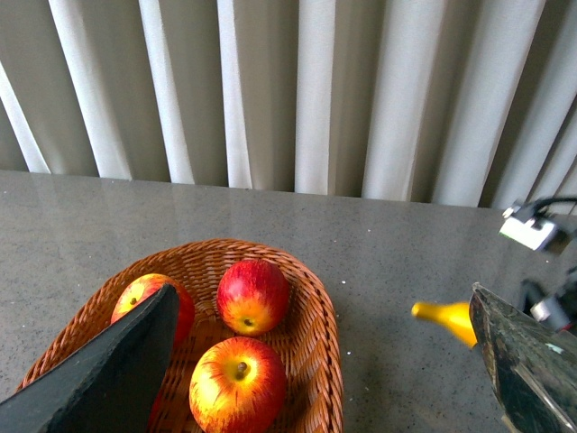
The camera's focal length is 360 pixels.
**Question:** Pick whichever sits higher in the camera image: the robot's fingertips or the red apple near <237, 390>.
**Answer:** the robot's fingertips

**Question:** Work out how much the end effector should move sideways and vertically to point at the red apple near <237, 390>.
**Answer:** left: 4.3 cm, down: 15.5 cm

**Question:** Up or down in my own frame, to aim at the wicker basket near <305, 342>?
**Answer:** down

